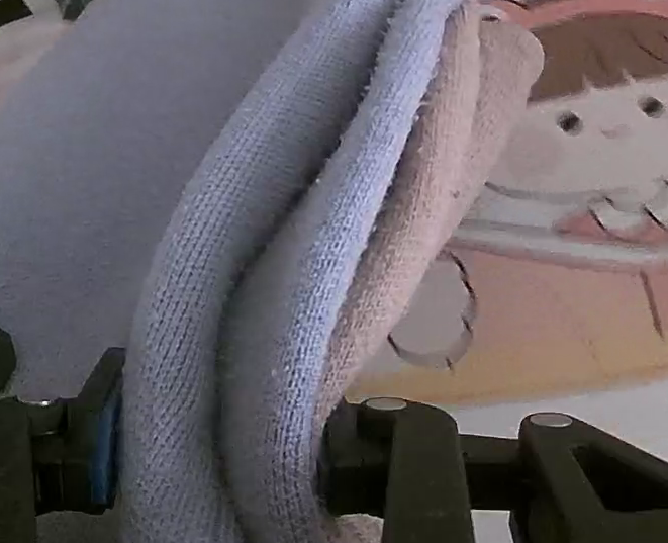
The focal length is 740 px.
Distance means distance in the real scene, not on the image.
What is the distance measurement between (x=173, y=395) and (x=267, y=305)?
0.018 meters

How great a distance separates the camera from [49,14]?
53.0 cm

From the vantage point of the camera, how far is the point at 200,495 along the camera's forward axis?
0.327 feet

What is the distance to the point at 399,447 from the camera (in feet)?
0.293

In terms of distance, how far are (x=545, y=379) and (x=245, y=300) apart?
0.161 meters

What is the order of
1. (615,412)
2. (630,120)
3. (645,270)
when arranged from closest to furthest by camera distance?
(615,412)
(645,270)
(630,120)

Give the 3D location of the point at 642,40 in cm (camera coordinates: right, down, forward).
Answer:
(14.5, -10.0, 31.6)

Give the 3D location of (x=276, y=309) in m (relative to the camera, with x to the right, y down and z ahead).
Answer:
(-0.008, 0.005, 0.102)

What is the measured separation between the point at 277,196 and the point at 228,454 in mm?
39

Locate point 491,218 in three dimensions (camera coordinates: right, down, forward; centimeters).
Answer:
(6.1, -1.9, 28.7)

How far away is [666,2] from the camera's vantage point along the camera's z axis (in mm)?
326

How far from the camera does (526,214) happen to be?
0.283 m

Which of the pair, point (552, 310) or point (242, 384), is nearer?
point (242, 384)

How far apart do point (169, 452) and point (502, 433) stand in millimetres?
160

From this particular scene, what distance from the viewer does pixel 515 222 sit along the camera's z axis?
0.283m

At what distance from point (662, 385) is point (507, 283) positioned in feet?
0.228

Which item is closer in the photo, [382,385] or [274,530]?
[274,530]

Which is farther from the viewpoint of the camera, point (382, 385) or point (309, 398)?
point (382, 385)

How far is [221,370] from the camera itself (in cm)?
10.3

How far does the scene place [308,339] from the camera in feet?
0.328

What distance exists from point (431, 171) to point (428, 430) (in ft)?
0.145

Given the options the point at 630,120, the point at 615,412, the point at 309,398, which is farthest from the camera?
the point at 630,120

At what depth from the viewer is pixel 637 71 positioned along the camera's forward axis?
307mm
